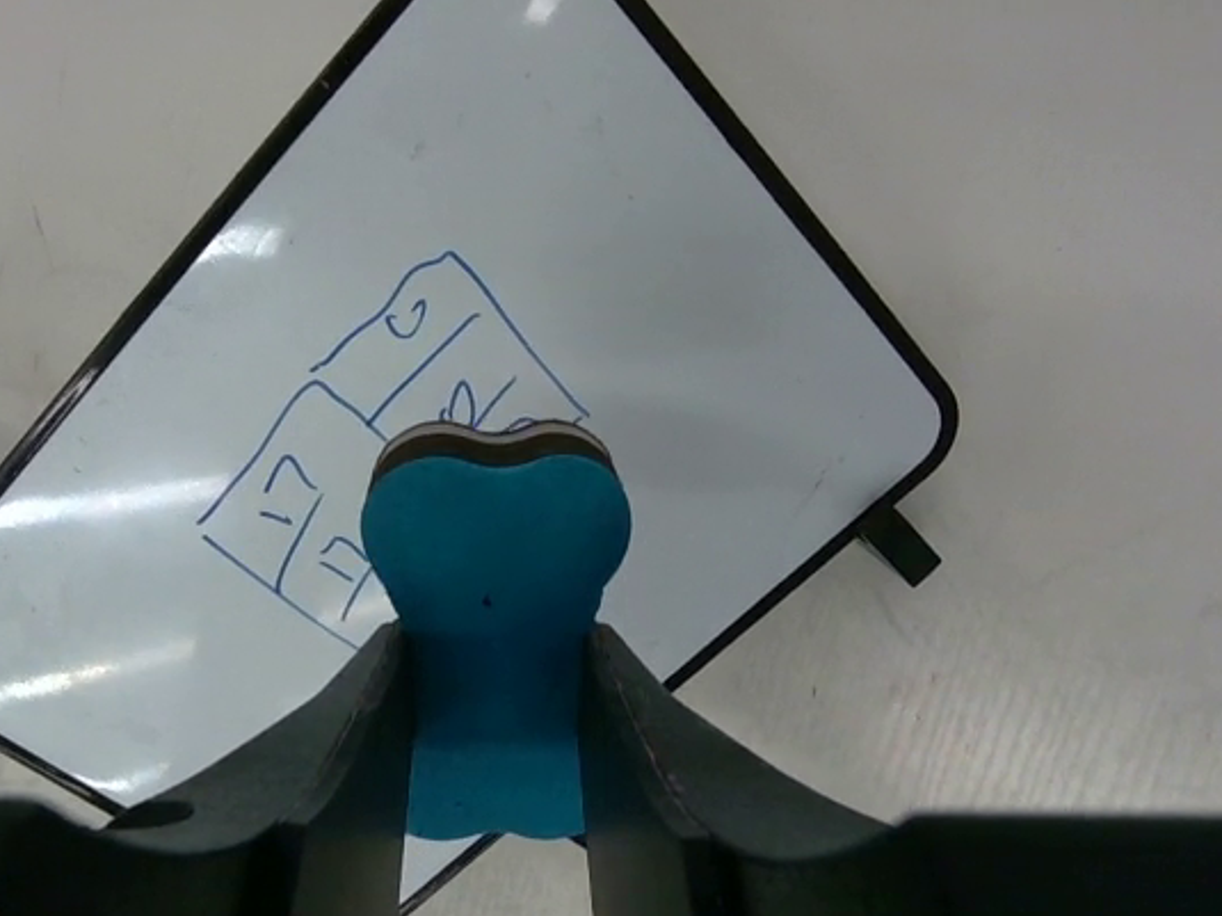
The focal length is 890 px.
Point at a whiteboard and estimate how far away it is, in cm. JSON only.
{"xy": [503, 229], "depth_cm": 24.1}
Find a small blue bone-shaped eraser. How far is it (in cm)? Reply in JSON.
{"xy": [496, 533], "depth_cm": 12.8}
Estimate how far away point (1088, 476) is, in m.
0.290
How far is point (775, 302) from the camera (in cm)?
25.8
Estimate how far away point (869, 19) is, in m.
0.320
